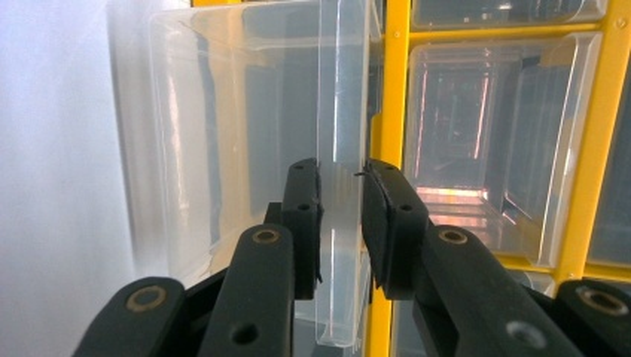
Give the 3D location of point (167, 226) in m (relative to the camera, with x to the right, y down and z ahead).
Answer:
(-0.080, 0.026, 0.174)

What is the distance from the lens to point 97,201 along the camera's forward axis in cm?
13.4

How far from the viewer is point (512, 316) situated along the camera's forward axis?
50 millimetres

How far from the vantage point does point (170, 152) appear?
17.4 centimetres

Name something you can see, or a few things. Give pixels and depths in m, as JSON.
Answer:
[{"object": "drawer", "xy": [338, 185], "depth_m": 0.113}]

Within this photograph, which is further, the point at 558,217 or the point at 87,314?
the point at 558,217

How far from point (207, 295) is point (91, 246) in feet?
0.320

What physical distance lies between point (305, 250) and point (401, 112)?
4.52 inches

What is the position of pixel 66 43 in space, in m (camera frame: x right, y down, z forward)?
(-0.092, -0.050, 0.119)

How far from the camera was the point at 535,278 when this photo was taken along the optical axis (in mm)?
170

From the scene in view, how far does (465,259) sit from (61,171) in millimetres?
137

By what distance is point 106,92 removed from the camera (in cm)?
13.6

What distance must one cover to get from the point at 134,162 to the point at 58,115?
0.129ft

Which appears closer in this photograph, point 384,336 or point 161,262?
point 161,262

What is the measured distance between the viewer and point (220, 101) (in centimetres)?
19.4

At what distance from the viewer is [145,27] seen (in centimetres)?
15.3

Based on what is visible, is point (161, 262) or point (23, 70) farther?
point (161, 262)

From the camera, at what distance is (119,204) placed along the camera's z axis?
0.476 ft
